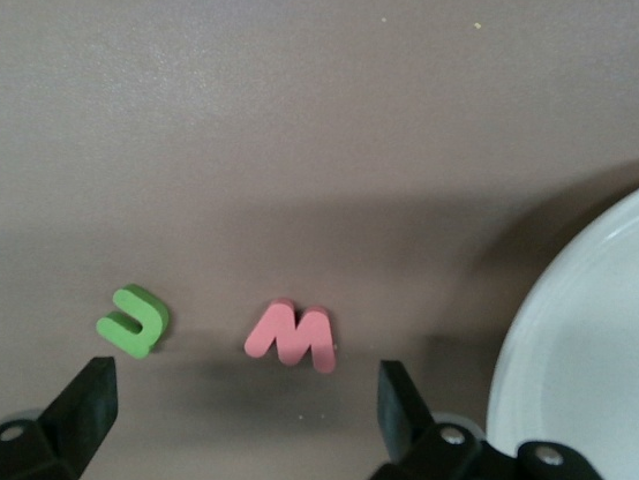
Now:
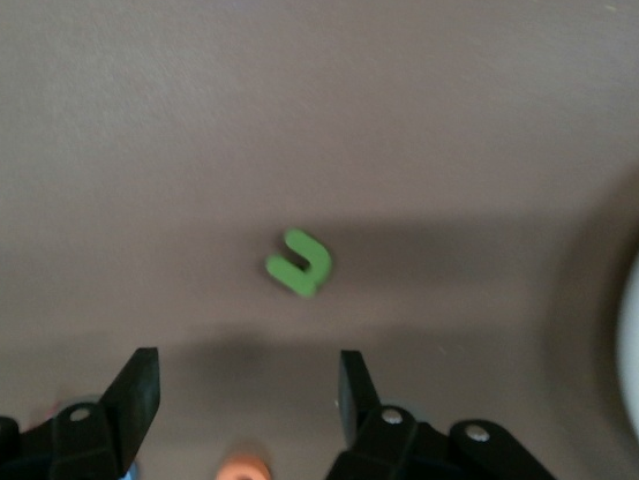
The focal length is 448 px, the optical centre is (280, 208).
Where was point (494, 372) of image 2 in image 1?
[359, 443]
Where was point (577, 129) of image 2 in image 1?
[444, 170]
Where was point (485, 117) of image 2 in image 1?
[333, 158]
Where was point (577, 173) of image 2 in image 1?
[447, 221]
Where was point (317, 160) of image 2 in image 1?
[149, 211]
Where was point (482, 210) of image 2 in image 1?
[336, 264]
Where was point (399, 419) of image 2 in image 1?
on the gripper
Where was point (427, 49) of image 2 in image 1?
[262, 82]
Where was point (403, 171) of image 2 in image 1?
[243, 221]
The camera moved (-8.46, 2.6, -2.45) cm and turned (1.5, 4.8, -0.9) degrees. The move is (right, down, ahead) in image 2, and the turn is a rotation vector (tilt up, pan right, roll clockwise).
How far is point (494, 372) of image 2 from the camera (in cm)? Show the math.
In image 1: (359, 443)
Lens distortion: small
Corrected for the turn = (359, 443) rotated by (-1.5, -4.8, 0.9) degrees = (318, 456)
Shift in x = 318 - 494 = -176 px
Pixels from centre = 318 - 280 = 38 px
Depth = (focal length · move right - pixels from centre · move ahead) / shift = (448 · (-8.46) - 38 · (-2.45)) / (-176) = (-3790.08 - (-93.1)) / (-176) = -3696.98 / (-176) = 21.0 cm
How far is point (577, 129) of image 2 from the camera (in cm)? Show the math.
In image 1: (444, 170)
Lens distortion: small
Corrected for the turn = (444, 170) rotated by (-1.5, -4.8, 0.9) degrees = (403, 185)
Shift in x = 403 - 577 = -174 px
Pixels from centre = 403 - 280 = 123 px
Depth = (focal length · move right - pixels from centre · move ahead) / shift = (448 · (-8.46) - 123 · (-2.45)) / (-174) = (-3790.08 - (-301.35)) / (-174) = -3488.73 / (-174) = 20.1 cm
